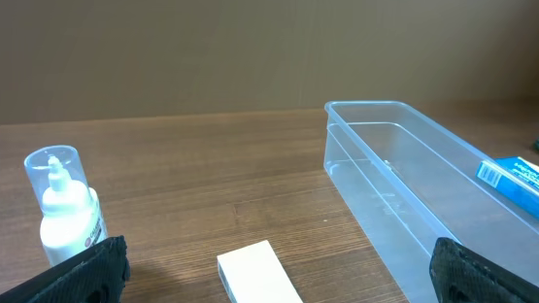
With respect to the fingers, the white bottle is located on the left.
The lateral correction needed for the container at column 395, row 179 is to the right.
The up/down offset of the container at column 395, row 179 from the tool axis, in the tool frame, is 3.3 inches down.
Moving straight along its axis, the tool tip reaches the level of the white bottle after 3.5 inches.
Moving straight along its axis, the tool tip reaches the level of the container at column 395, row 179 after 6.7 inches.
